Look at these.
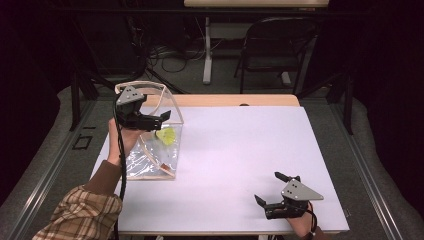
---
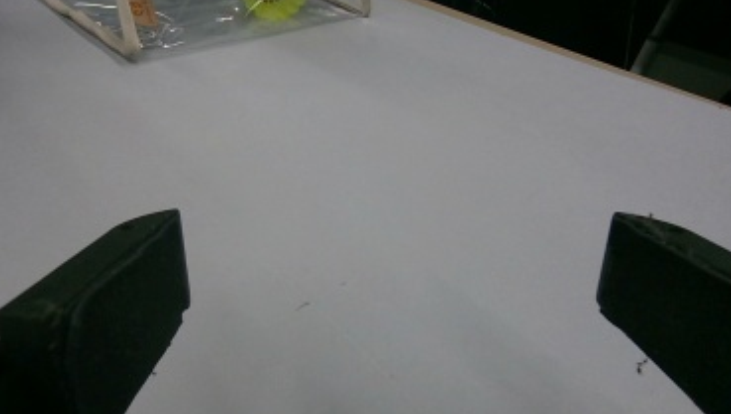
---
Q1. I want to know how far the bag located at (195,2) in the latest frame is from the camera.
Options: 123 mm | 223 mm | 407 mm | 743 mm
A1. 407 mm

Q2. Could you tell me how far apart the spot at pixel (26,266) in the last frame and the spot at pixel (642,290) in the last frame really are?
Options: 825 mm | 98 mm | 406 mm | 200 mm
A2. 200 mm

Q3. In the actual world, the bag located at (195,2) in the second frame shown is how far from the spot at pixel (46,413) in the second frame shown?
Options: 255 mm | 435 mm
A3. 435 mm

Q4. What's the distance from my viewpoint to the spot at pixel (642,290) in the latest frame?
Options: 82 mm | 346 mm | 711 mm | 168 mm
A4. 82 mm

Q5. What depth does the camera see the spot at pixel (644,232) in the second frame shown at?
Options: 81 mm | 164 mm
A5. 81 mm

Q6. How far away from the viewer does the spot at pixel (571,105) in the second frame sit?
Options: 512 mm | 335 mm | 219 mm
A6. 335 mm

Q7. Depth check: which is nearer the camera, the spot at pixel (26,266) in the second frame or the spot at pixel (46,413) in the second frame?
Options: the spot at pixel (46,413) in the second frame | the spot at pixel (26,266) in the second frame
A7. the spot at pixel (46,413) in the second frame

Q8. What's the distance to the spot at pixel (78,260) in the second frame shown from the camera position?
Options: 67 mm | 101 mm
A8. 67 mm

